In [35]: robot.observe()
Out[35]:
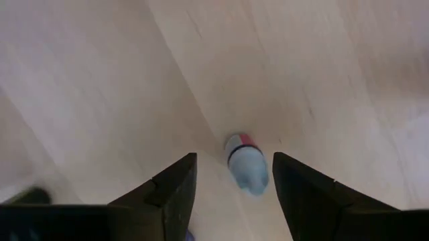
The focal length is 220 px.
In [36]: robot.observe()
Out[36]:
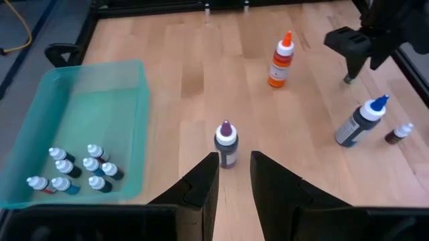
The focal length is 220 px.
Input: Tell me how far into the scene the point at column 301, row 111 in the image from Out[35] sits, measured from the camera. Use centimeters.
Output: 13.0 centimeters from the camera.
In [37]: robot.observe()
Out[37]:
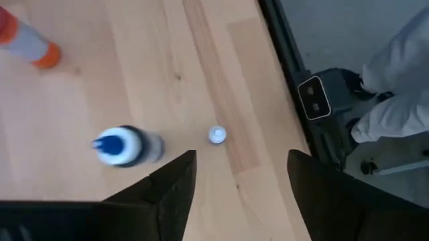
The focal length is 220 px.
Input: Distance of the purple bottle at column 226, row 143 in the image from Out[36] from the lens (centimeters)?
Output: That's 28.9 centimeters.
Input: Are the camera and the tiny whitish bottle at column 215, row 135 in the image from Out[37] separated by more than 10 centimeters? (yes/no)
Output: Yes.
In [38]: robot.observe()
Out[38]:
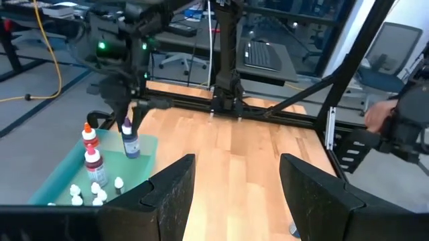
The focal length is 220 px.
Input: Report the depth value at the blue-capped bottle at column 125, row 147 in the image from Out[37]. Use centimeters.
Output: The blue-capped bottle at column 125, row 147 in the image from Out[37] sits about 15.0 centimeters away.
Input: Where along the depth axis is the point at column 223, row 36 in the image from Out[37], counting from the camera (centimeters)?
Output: 27.7 centimeters.
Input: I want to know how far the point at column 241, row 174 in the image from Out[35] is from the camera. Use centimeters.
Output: Approximately 10.0 centimeters.
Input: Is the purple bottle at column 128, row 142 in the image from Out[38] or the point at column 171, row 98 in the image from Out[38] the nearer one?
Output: Looks like the purple bottle at column 128, row 142 in the image from Out[38].
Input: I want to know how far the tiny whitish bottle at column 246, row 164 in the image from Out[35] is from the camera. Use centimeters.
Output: The camera is 10.1 centimeters from the tiny whitish bottle at column 246, row 164 in the image from Out[35].
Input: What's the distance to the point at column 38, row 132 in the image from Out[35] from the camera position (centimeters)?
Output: It's 12.6 centimeters away.
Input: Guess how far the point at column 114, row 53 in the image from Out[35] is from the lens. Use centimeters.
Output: Depth: 12.1 centimeters.
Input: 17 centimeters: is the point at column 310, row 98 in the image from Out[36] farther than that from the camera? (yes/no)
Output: Yes.
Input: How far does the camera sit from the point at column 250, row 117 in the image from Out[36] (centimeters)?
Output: It's roughly 41.2 centimeters from the lens.
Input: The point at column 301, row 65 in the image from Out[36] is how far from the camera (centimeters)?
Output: I'd say 47.9 centimeters.
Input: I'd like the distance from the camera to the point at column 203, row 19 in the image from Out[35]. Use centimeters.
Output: The point at column 203, row 19 in the image from Out[35] sits about 12.0 centimeters away.
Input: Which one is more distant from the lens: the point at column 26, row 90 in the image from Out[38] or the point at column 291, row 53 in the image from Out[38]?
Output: The farther one is the point at column 291, row 53 in the image from Out[38].
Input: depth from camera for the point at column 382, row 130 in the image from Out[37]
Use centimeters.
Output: Maybe 88.3 centimeters.
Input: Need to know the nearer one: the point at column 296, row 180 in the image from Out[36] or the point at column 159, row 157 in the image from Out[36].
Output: The point at column 296, row 180 in the image from Out[36] is closer to the camera.
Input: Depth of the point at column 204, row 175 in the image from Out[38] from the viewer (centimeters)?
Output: Around 58.5 centimeters.
